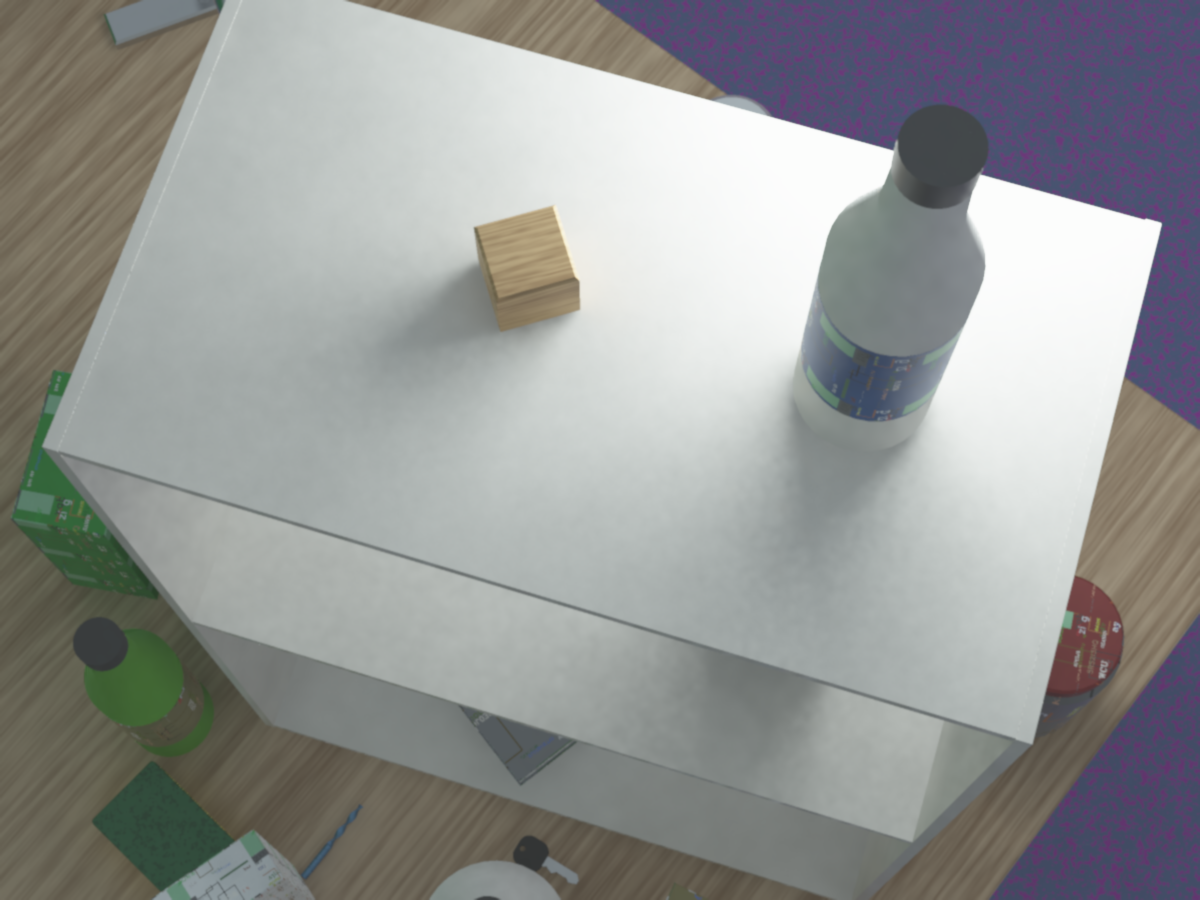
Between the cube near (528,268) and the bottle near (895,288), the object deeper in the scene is the cube.
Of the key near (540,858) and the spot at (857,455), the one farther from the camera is the key near (540,858).
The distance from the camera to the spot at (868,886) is 135 cm.
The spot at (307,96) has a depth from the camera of 96 cm.
